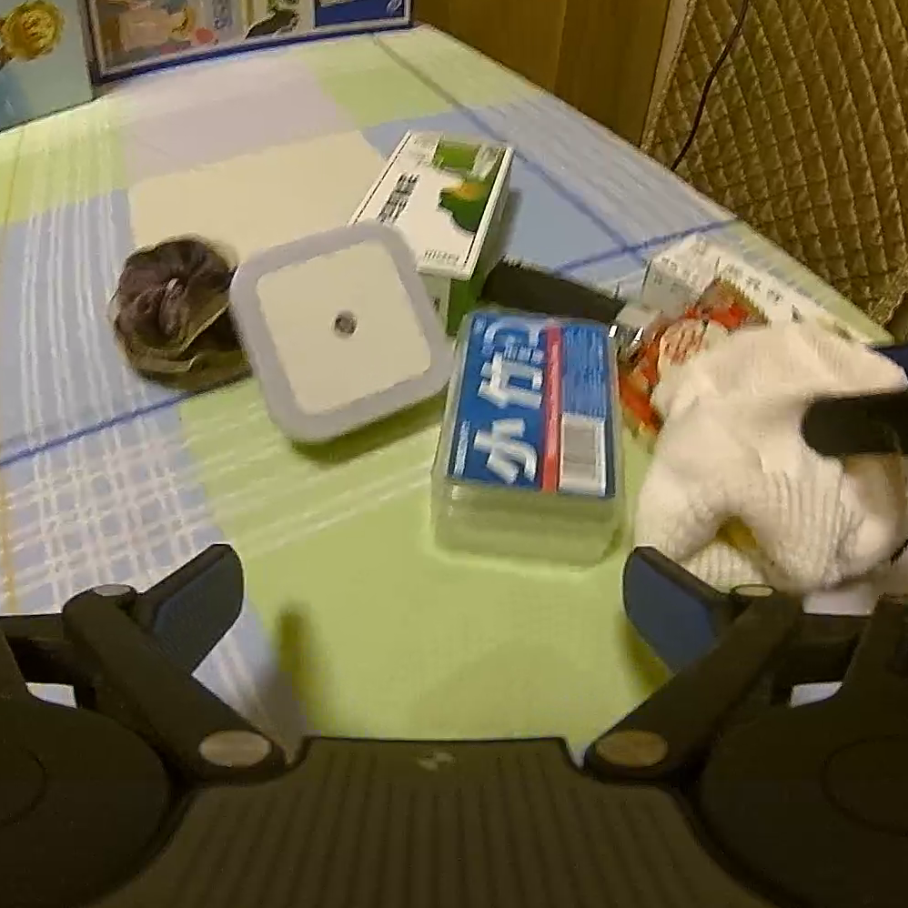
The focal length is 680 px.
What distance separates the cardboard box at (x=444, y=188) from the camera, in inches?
Roughly 11.5 inches
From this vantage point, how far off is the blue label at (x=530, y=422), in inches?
Roughly 7.9 inches
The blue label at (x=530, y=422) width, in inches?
Roughly 1.9 inches
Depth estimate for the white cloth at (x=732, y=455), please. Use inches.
Roughly 6.8 inches
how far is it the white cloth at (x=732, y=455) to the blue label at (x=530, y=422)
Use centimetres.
Roughly 6.0 centimetres
